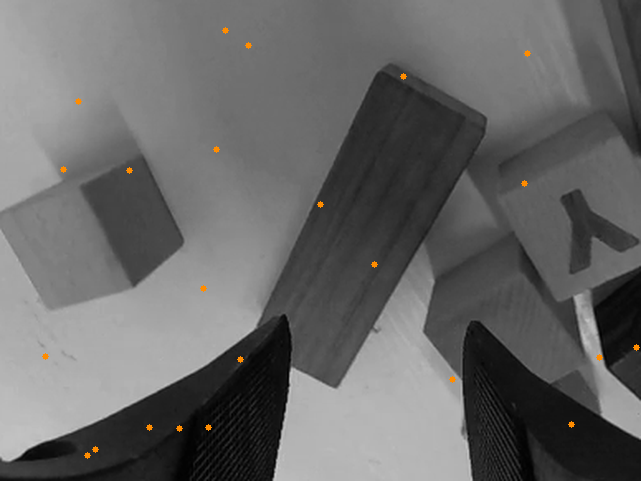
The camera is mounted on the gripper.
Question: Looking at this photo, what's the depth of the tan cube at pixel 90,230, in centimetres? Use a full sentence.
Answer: Measured from the camera, the tan cube at pixel 90,230 is 17.3 centimeters away.

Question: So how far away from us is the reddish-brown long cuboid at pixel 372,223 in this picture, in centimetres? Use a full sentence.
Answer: The reddish-brown long cuboid at pixel 372,223 is at a depth of 16.8 centimeters.

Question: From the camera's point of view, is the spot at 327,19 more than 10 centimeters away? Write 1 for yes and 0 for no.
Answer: 1

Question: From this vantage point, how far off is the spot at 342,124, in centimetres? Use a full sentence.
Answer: From the look of it, the spot at 342,124 is 17.4 centimeters from the camera.

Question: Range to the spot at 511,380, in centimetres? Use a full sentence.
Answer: From where the picture was taken, the spot at 511,380 is about 10.3 centimeters away.

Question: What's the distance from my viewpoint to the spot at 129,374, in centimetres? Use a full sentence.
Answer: The spot at 129,374 lies at roughly 23.0 centimeters from the camera.

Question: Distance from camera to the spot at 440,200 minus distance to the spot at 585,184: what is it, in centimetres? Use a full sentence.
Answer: Measured from the camera, the spot at 440,200 sits behind the spot at 585,184 by 2.7 centimeters.

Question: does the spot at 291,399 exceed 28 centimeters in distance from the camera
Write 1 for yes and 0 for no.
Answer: 0

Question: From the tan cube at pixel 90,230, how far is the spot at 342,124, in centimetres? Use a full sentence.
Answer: Measured in 3D, the distance from the tan cube at pixel 90,230 to the spot at 342,124 is 7.1 centimeters.

